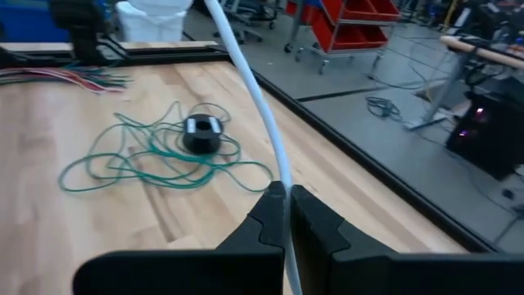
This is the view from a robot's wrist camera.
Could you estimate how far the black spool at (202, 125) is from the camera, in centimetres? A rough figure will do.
45 centimetres
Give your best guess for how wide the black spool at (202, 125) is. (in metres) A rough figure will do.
0.06 metres
